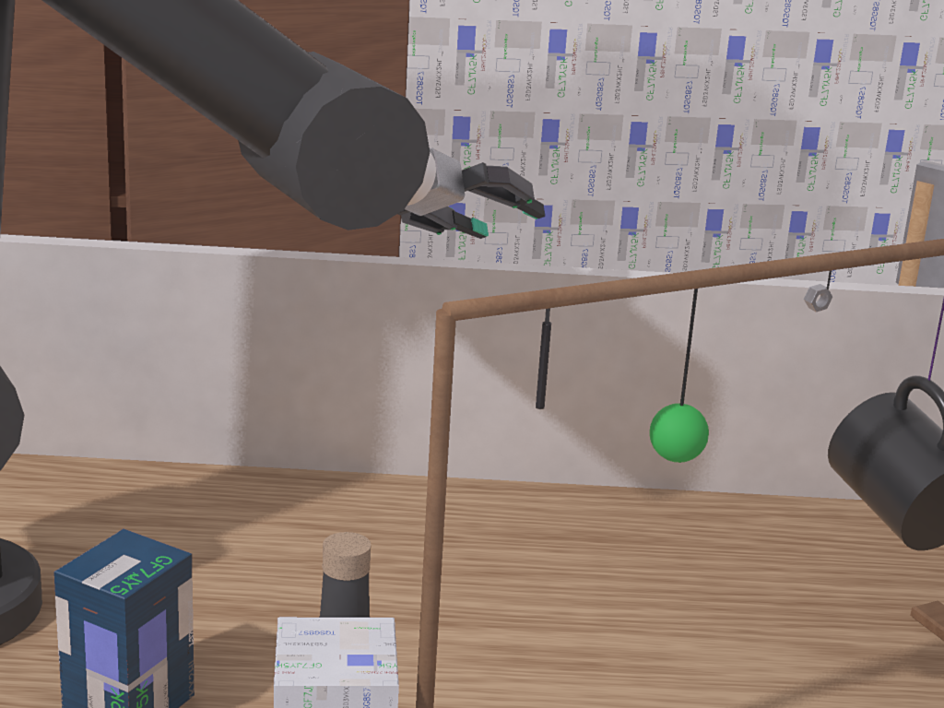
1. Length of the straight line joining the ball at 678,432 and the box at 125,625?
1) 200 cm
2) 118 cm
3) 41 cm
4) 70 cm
3)
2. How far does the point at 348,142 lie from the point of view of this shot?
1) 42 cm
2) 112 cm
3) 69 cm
2)
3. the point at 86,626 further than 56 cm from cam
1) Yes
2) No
1)
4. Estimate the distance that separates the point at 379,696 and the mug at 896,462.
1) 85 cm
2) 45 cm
2)
